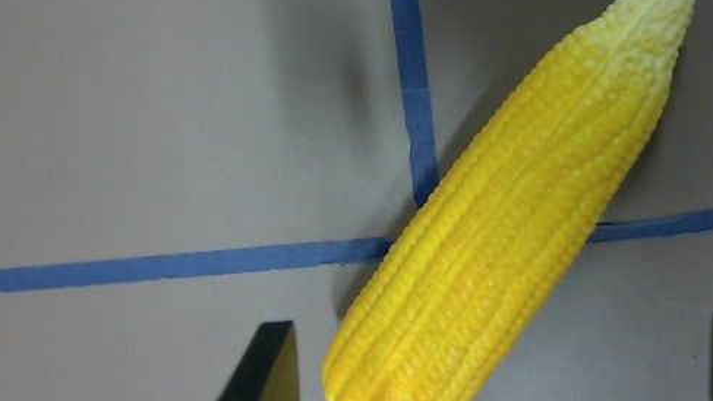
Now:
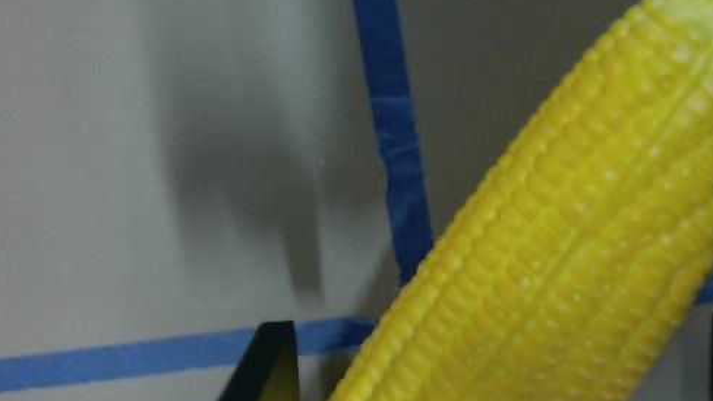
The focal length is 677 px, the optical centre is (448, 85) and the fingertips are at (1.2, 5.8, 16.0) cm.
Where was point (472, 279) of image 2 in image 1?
[461, 197]
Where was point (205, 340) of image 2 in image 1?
[283, 249]
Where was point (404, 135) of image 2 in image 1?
[423, 114]
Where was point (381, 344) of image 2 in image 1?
[403, 242]
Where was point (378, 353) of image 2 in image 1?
[401, 247]
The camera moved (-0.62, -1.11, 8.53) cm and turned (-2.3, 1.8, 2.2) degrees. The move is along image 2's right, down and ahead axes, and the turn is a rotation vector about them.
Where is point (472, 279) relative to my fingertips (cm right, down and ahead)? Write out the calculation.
Match in image 1: (461, 197)
Lens distortion: small
Corrected for the turn = (461, 197) rotated by (2.3, -1.8, -2.2) degrees = (443, 169)
Shift in y = 169 − 279 = -110 px
Pixels from centre = 169 − 85 = 84 px
Depth = (focal length × move down − pixels from centre × move ahead) ÷ shift = (677 × (-1.11) − 84 × 8.53) ÷ (-110) = (-751.47 − 716.52) ÷ (-110) = -1467.99 ÷ (-110) = 13.3 cm
Right of the camera = (x − centre x) × depth ÷ focal length = (472 − 448) × 13.3 ÷ 677 = 0.5 cm
Down from the camera = (y − centre y) × depth ÷ focal length = (279 − 85) × 13.3 ÷ 677 = 3.8 cm
From the fingertips = (right, down, depth) − fingertips = (0.5, 3.8, 13.3) − (1.2, 5.8, 16.0) = (-0.7, -2.0, -2.7) cm
Is that point where the fingertips would close? no
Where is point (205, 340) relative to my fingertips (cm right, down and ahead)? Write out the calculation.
Match in image 1: (283, 249)
Lens distortion: small
Corrected for the turn = (283, 249) rotated by (2.3, -1.8, -2.2) degrees = (268, 228)
Shift in y = 228 − 340 = -112 px
Pixels from centre = 228 − 85 = 143 px
Depth = (focal length × move down − pixels from centre × move ahead) ÷ shift = (677 × (-1.11) − 143 × 8.53) ÷ (-112) = (-751.47 − 1219.79) ÷ (-112) = -1971.26 ÷ (-112) = 17.6 cm
Right of the camera = (x − centre x) × depth ÷ focal length = (205 − 448) × 17.6 ÷ 677 = -6.3 cm
Down from the camera = (y − centre y) × depth ÷ focal length = (340 − 85) × 17.6 ÷ 677 = 6.6 cm
From the fingertips = (right, down, depth) − fingertips = (-6.3, 6.6, 17.6) − (1.2, 5.8, 16.0) = (-7.5, 0.8, 1.6) cm
Is that point where the fingertips would close? no
